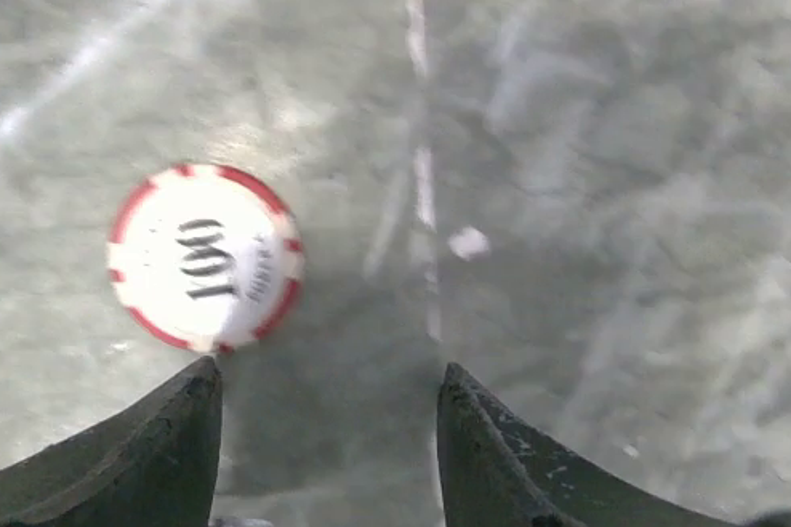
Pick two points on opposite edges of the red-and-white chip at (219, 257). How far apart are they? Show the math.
Actual size ≈ 4.2 cm
Opposite edges: (108, 257), (301, 257)
Size in the image = 301 - 108 = 193 px
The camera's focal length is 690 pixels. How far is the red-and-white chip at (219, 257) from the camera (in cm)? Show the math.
Distance = focal length * actual size / size in the image = 690 * 4.2 / 193 = 15.0 cm
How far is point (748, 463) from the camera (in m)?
0.16
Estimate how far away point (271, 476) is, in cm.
15.8
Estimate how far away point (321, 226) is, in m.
0.15
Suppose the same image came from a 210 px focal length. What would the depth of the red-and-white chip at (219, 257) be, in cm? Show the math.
Distance = focal length * actual size / size in the image = 210 * 4.2 / 193 = 4.6 cm
